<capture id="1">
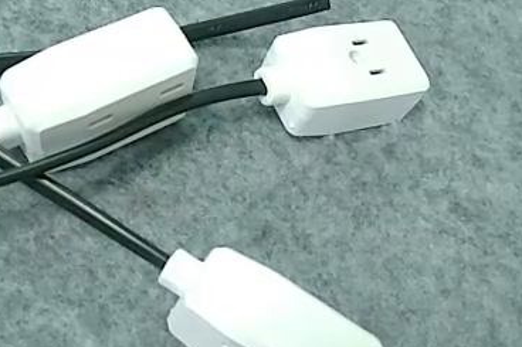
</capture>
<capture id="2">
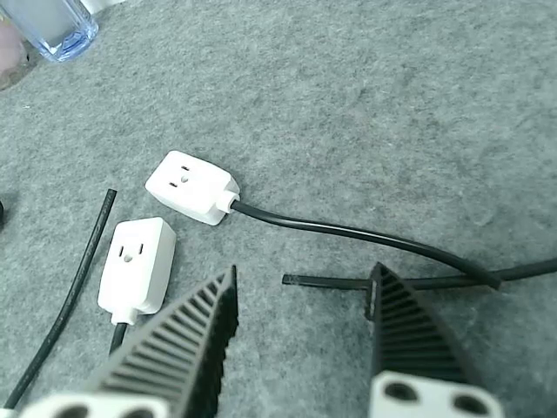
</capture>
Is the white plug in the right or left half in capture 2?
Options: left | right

left

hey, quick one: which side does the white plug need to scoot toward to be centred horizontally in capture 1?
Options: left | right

left

